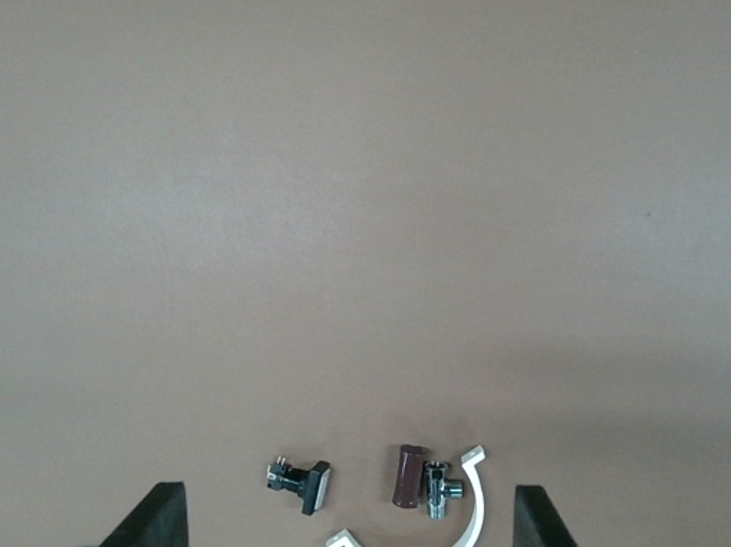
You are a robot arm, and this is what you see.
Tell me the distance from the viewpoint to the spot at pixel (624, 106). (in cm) Approximately 57.9 centimetres.
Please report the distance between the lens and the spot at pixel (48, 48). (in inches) 24.3 inches from the camera.
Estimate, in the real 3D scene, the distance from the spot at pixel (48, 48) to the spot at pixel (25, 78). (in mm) Roughly 41 millimetres.
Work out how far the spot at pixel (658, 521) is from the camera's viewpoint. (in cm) The spot at pixel (658, 521) sits about 57.7 centimetres away.
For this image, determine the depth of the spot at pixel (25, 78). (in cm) 61.9 centimetres or so.
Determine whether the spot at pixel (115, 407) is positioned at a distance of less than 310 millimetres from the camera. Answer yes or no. No.
